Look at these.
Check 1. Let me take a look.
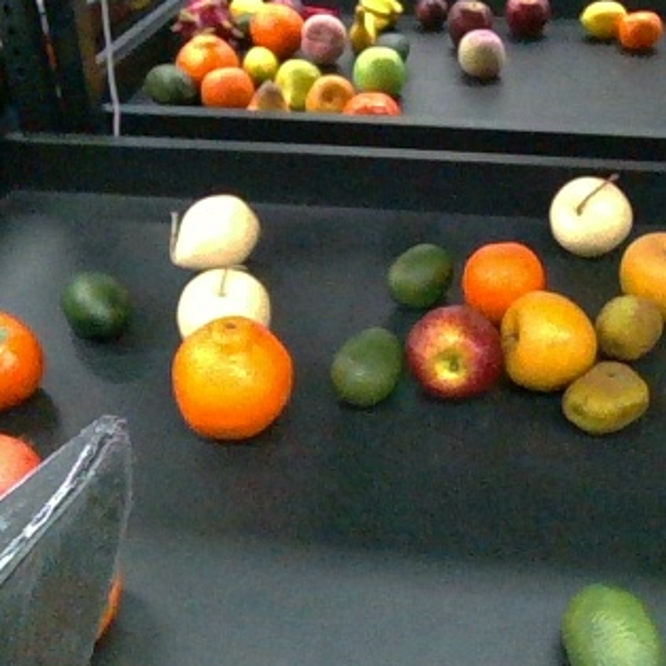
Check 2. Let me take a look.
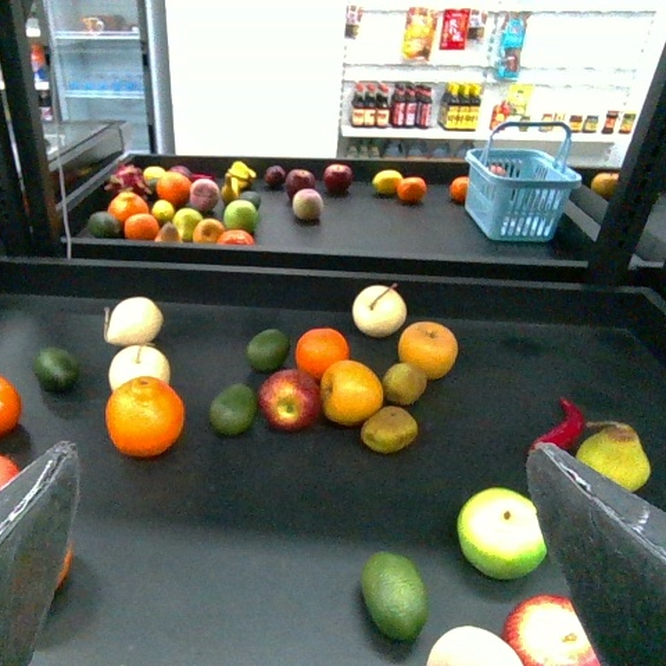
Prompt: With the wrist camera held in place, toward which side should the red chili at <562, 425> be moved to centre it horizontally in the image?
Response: Left

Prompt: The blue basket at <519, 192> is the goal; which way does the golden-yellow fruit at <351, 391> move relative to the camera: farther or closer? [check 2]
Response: Farther

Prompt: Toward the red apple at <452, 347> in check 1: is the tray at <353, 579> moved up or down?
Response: Up

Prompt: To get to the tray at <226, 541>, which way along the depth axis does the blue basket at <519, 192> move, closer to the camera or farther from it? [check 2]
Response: Closer

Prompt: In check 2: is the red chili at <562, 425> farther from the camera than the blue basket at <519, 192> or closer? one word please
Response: Closer

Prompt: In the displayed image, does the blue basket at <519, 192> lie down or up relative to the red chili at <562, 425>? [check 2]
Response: Up

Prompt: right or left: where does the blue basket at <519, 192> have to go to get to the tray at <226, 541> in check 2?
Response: Left

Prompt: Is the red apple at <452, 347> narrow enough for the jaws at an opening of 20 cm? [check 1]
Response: Yep

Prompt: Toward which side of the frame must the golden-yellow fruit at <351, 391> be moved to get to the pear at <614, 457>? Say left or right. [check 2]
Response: Right

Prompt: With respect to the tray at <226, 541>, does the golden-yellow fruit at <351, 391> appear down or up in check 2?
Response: Up

